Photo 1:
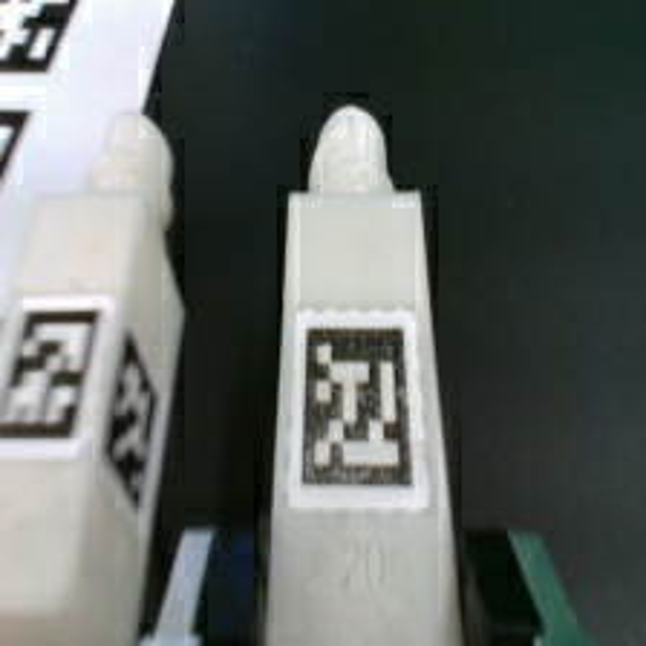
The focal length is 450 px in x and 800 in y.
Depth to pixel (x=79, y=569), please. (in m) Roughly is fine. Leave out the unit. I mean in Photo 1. 0.09
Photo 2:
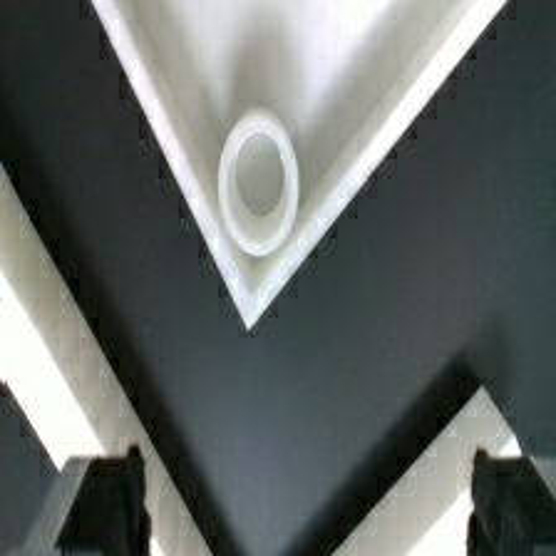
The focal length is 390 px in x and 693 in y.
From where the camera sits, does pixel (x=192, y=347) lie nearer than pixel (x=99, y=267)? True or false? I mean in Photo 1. false
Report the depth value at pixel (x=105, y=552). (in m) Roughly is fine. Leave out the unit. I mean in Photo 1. 0.10
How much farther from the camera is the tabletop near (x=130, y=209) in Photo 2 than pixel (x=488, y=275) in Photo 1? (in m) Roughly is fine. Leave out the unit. 0.04
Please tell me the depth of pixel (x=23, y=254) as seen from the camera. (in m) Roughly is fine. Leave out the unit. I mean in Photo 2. 0.17
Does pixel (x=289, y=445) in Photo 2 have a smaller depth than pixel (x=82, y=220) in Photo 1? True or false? false
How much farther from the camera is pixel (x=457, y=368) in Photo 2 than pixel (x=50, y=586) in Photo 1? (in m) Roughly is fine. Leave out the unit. 0.12
